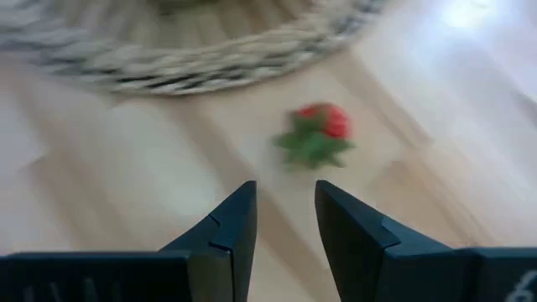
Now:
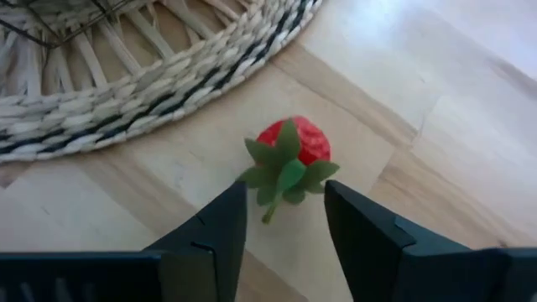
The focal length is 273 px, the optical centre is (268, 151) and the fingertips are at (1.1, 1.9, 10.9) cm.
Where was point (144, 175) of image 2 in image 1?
[208, 121]
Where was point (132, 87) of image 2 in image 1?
[214, 55]
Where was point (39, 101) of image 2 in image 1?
[148, 51]
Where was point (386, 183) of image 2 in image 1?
[390, 173]
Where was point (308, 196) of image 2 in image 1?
[325, 166]
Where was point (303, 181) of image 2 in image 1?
[325, 149]
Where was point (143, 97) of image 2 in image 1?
[219, 64]
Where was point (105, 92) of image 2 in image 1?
[193, 54]
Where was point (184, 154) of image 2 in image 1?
[239, 113]
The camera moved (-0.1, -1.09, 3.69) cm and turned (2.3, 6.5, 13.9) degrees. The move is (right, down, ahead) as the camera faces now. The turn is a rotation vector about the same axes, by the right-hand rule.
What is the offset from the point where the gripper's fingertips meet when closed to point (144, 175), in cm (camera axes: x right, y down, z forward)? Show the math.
Match in image 1: (208, 121)
Lens distortion: small
Without the rotation = (208, 121) rotated by (-2.3, -6.5, -13.9) degrees = (171, 151)
Disparity in x = 171 - 144 = 27 px
Pixels from centre = 171 - 268 = -97 px
Depth = (focal length × move right - pixels from centre × move ahead) / disparity = (273 × (-0.1) - (-97) × 3.69) / 27 = (-27.3 - (-357.93)) / 27 = 330.63 / 27 = 12.2 cm
Right of the camera = (x - centre x) × depth / focal length = (144 - 268) × 12.2 / 273 = -5.5 cm
Down from the camera = (y - centre y) × depth / focal length = (175 - 151) × 12.2 / 273 = 1.1 cm
Offset = (right, down, depth) - fingertips = (-5.5, 1.1, 12.2) - (1.1, 1.9, 10.9) = (-6.6, -0.8, 1.3) cm
Between the fingers? no
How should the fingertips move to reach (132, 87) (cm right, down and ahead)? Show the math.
Match in image 1: (214, 55)
Lens distortion: small
Without the rotation = (214, 55) rotated by (-2.3, -6.5, -13.9) degrees = (161, 84)
Disparity in x = 161 - 132 = 29 px
Pixels from centre = 161 - 268 = -107 px
Depth = (focal length × move right - pixels from centre × move ahead) / disparity = (273 × (-0.1) - (-107) × 3.69) / 29 = (-27.3 - (-394.83)) / 29 = 367.53 / 29 = 12.7 cm
Right of the camera = (x - centre x) × depth / focal length = (132 - 268) × 12.7 / 273 = -6.3 cm
Down from the camera = (y - centre y) × depth / focal length = (87 - 151) × 12.7 / 273 = -3.0 cm
Offset = (right, down, depth) - fingertips = (-6.3, -3.0, 12.7) - (1.1, 1.9, 10.9) = (-7.4, -4.9, 1.8) cm
Between the fingers? no
